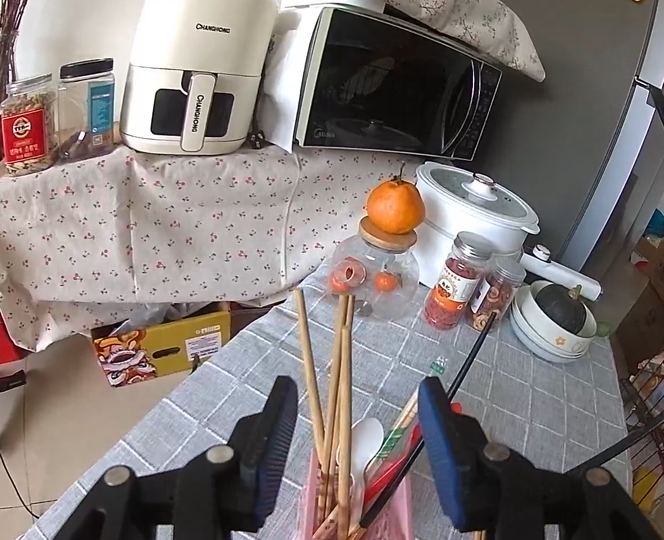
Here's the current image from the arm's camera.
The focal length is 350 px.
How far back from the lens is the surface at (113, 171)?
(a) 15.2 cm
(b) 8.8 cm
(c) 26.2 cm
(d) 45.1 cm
d
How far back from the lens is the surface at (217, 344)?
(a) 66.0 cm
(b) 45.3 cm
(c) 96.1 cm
a
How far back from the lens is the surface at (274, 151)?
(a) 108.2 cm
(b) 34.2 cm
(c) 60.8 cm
c
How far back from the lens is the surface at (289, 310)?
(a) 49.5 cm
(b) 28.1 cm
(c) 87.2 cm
a
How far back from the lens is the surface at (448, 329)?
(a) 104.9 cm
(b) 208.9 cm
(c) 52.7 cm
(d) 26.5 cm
c
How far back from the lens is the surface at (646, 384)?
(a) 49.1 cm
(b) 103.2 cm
a
